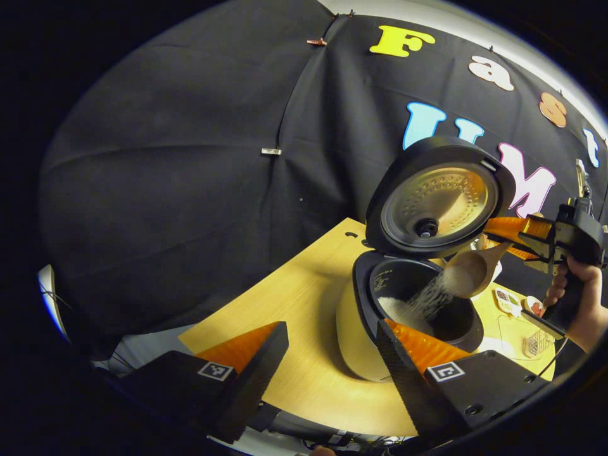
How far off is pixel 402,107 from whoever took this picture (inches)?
24.2in
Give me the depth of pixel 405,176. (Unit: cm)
22.0cm
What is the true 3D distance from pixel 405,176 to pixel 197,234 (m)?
0.700m
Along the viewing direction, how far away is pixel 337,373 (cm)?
25.2cm
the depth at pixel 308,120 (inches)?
31.0in
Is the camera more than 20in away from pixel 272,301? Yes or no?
No
